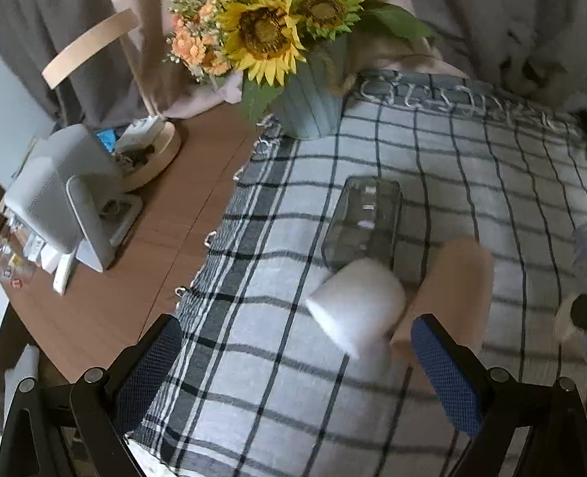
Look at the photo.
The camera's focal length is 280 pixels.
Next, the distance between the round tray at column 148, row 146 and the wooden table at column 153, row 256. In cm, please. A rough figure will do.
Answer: 22
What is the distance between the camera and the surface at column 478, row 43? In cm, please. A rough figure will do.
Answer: 28
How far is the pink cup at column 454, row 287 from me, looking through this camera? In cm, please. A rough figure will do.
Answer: 18
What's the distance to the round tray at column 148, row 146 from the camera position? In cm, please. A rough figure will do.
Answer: 43
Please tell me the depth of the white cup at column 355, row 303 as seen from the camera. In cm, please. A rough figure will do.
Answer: 20
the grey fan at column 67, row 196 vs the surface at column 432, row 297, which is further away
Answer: grey fan at column 67, row 196
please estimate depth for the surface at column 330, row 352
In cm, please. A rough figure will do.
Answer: 24
